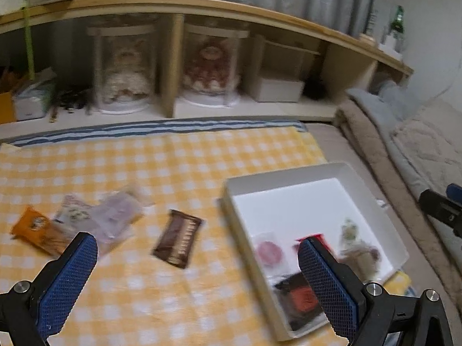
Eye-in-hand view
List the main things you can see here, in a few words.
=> Wrapped snacks, white box, checked cloth, dolls, shelf, gripper
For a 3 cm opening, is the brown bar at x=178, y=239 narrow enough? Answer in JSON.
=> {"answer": false}
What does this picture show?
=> A gripper is held over a table with several wrapped items, some lying loose and some inside an open white box, in front of a shelf with dolls in clear containers.
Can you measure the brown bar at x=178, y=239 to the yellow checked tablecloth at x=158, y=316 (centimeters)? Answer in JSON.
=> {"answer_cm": 12.1}
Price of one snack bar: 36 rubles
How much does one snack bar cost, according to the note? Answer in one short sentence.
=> One snack bar costs 36 rubles.
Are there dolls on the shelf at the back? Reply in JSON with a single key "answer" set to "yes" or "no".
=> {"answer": "yes"}
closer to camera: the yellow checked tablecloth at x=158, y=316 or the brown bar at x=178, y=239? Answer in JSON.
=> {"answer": "yellow checked tablecloth"}
